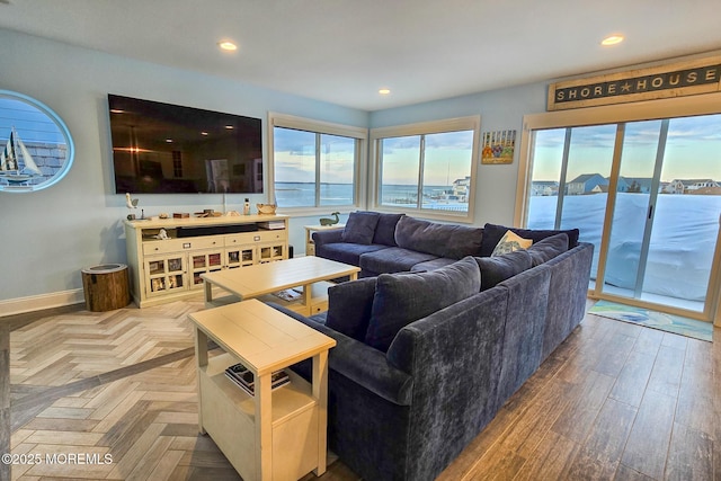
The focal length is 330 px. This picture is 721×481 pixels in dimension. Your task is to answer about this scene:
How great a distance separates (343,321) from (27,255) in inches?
134

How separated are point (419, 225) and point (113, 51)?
3.65 m

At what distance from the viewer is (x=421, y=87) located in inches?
167

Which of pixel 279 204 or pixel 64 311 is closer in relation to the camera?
pixel 64 311

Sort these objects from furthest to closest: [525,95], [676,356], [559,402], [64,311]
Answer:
[525,95] > [64,311] > [676,356] > [559,402]

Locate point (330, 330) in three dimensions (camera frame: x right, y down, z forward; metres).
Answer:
(-0.13, 0.41, 1.51)

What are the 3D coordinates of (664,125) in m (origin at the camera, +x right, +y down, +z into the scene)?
(3.05, -1.15, 3.36)

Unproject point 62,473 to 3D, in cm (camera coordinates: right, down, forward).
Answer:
(-129, 101, 145)

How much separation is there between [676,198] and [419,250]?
2612 mm

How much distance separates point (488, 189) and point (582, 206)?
111cm

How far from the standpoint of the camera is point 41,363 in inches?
89.7

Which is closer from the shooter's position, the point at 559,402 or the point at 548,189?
the point at 559,402

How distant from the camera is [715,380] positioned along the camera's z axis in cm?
226

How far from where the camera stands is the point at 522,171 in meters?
4.20

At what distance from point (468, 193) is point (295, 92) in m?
2.82

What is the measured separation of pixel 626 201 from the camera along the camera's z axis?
3.63 metres

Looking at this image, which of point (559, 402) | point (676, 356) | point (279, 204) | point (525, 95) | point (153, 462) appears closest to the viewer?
point (153, 462)

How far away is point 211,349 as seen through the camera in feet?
8.17

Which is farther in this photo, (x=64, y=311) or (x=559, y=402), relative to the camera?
(x=64, y=311)

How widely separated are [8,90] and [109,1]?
4.88 feet

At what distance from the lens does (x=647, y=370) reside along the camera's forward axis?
93.6 inches

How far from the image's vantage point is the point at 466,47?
2.97 metres

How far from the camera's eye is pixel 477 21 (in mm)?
2496
